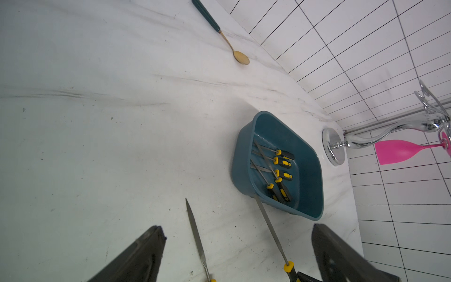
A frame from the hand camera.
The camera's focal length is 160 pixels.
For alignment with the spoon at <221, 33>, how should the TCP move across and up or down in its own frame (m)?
Go 0.028 meters left and 0.136 meters up.
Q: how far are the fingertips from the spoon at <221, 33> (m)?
I'd put it at 0.428 meters.
